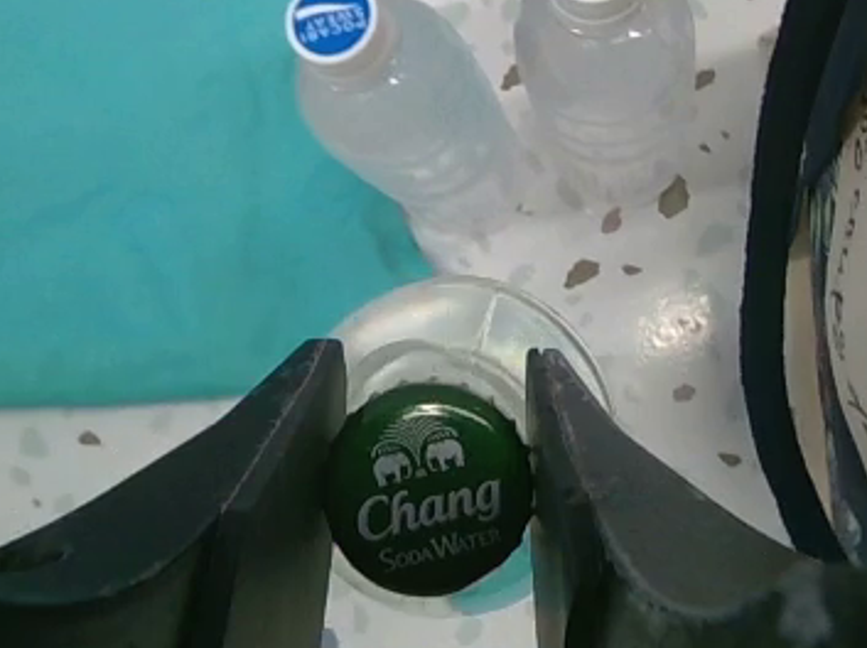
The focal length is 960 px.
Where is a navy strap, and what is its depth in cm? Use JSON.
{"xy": [833, 15], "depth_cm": 24.2}
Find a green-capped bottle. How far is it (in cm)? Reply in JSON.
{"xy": [431, 467], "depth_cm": 12.2}
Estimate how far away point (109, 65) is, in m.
0.504
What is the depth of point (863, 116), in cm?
22.8
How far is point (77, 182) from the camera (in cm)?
49.6
